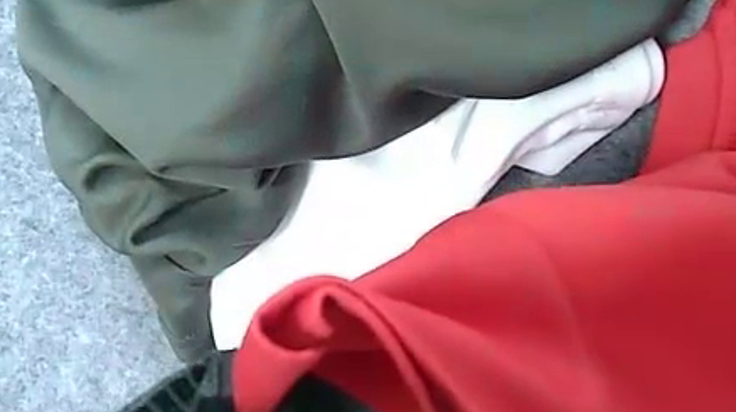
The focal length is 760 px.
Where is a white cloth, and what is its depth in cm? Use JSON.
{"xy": [366, 207], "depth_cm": 23.9}
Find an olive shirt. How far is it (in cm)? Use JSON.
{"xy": [250, 7], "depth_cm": 20.7}
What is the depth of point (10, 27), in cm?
32.1
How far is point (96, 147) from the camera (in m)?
0.247
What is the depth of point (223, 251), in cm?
24.4
